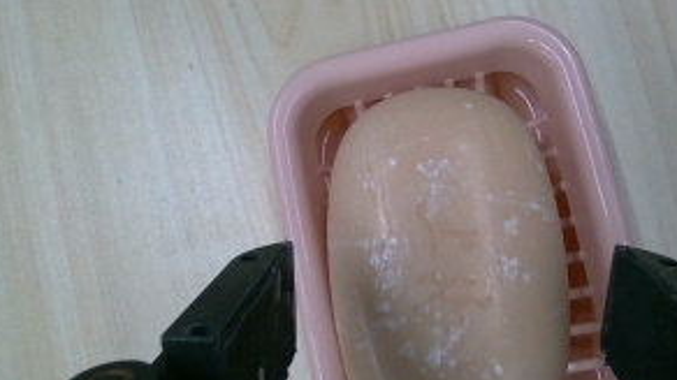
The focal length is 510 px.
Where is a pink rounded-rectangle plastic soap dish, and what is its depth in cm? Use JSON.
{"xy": [504, 59], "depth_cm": 13.3}
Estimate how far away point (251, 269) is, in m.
0.08
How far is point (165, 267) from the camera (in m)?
0.17
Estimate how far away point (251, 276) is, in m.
0.08
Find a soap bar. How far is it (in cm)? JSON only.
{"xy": [446, 244], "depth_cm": 11.6}
